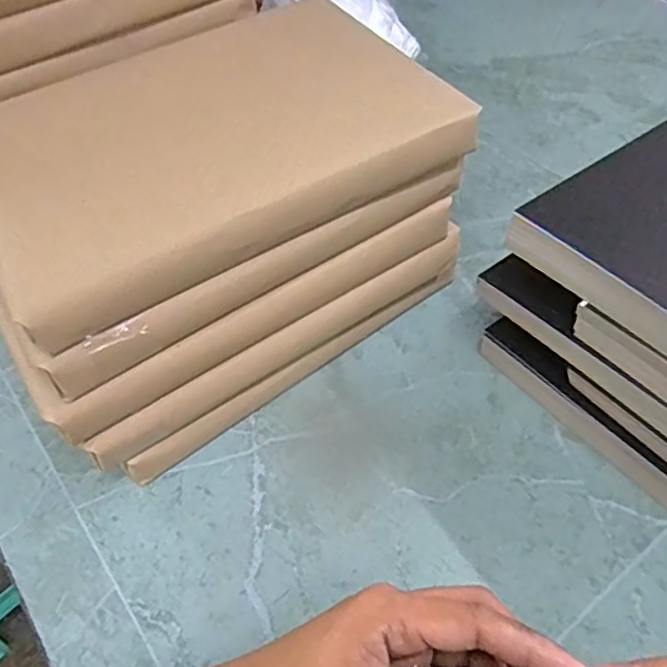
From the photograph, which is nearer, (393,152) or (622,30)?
(393,152)

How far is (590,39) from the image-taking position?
104.2 centimetres

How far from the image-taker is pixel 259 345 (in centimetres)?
55.5

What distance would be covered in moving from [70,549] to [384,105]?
0.46 meters

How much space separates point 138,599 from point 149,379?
17.3 centimetres

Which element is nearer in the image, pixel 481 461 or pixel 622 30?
pixel 481 461

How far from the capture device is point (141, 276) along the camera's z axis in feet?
1.50

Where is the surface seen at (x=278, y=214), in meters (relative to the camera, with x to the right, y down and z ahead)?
(-0.043, -0.092, 0.489)

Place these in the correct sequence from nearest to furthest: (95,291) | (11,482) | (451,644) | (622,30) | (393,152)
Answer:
(451,644) → (95,291) → (393,152) → (11,482) → (622,30)

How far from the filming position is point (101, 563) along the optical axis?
51.7 cm

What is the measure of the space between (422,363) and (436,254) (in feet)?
0.35

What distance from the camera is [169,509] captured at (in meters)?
0.55

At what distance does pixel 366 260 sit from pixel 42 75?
0.35 metres

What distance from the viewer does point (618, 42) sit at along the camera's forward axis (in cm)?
103.0

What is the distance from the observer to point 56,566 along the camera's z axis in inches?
20.57

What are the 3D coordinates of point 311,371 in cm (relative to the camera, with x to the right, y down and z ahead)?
(-2.2, 3.8, 62.3)

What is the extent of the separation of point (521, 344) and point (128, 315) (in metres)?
0.35

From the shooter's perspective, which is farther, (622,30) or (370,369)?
(622,30)

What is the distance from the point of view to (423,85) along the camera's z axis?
0.55 metres

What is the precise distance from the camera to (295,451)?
573 mm

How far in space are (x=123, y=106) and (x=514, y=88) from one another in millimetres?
628

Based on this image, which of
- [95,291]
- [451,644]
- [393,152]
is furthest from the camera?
[393,152]

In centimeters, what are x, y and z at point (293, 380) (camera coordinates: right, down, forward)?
(-3.9, 4.5, 60.8)
